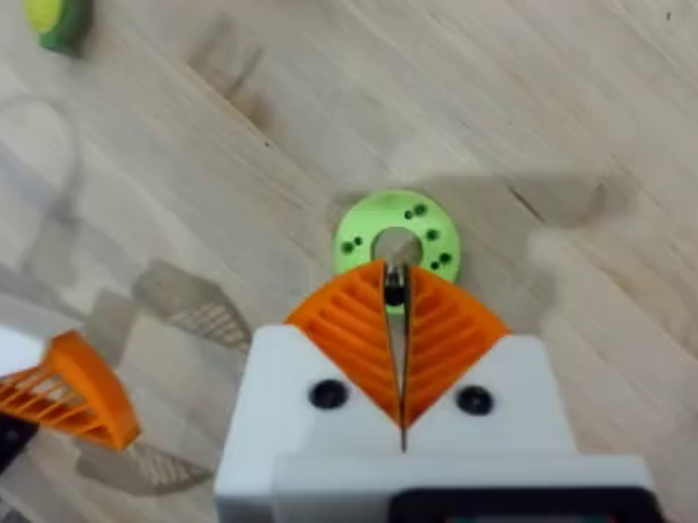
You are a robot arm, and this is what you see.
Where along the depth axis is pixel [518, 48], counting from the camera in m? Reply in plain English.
0.366 metres.
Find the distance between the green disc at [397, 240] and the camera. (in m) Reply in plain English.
0.387 metres or so.
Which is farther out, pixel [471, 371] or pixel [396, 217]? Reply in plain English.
Pixel [396, 217].
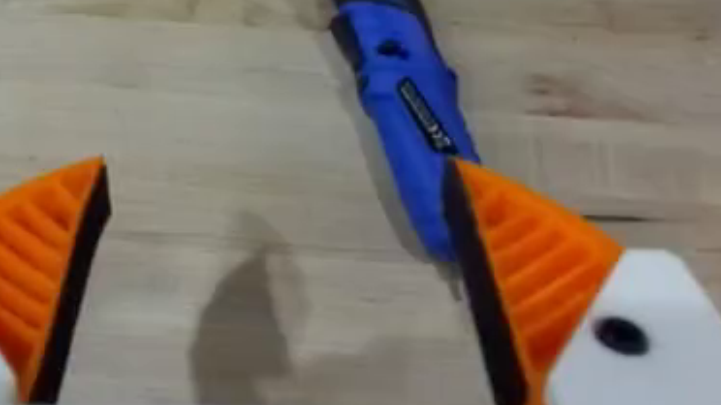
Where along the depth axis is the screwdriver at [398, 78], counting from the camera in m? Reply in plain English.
0.382 metres.
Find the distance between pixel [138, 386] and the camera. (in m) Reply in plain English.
0.374 metres or so.
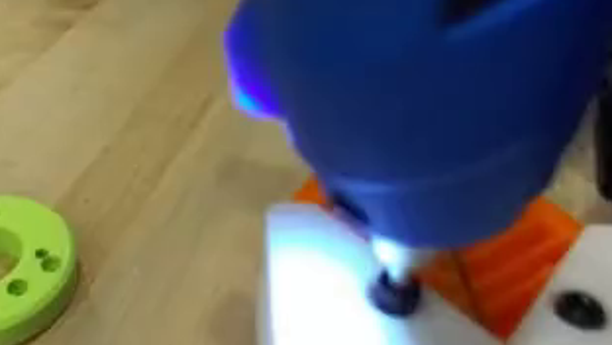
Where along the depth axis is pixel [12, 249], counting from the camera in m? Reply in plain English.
0.351 metres.
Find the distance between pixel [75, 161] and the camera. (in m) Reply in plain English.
0.421 metres or so.
